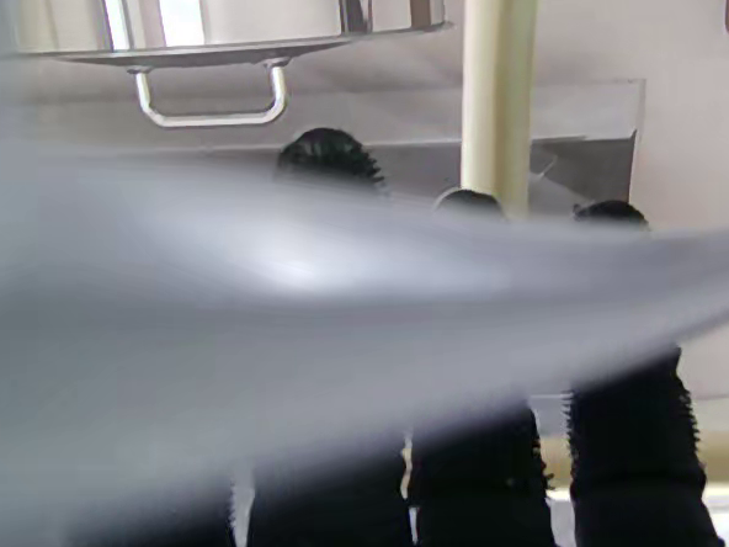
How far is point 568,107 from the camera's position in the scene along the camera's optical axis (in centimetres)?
36.4

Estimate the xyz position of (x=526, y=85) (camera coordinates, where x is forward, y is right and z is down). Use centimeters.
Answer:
(14.5, 3.6, -4.2)

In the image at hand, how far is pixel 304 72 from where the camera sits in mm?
388

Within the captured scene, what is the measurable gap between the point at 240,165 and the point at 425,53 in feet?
0.422

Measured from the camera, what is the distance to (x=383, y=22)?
0.367 meters

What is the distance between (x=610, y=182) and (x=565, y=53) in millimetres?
79

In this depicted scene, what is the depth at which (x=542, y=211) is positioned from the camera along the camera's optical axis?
0.385 meters

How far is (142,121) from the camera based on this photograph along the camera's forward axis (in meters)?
0.422

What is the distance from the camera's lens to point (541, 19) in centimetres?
35.0

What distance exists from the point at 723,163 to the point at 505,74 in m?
0.285

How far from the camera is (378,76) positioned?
379 millimetres

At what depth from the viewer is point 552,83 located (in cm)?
36.1

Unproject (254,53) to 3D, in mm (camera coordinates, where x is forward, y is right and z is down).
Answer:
(391, -60, -124)

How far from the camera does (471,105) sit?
14.9 centimetres

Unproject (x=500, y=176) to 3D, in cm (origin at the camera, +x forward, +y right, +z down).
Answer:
(15.2, 3.2, -2.2)
